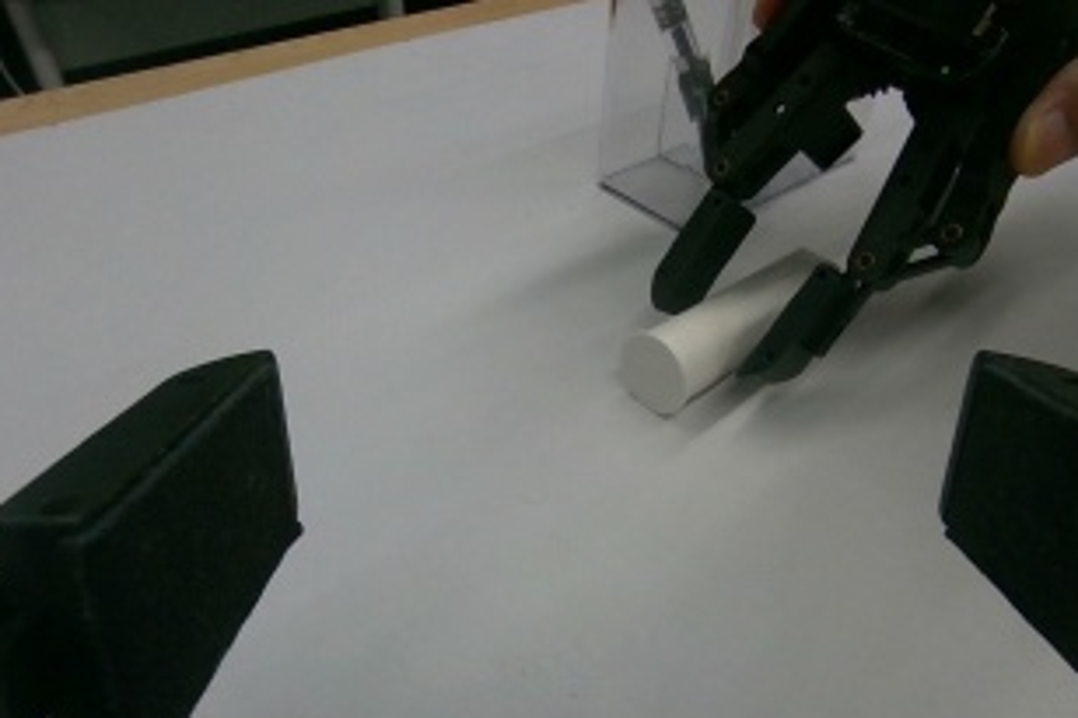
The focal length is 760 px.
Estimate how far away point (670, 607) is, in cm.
19.1
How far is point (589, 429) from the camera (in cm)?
23.6
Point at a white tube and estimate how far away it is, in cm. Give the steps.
Position in the image: (691, 351)
Opposite edges: (710, 300), (742, 358)
Span in pixels = sqrt((742 - 710)**2 + (358 - 300)**2) = 66 px
Physical span ~ 2.1 cm
Depth = focal length * physical span / span in pixels = 760 * 2.1 / 66 = 24.2 cm
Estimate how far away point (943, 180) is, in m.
0.205
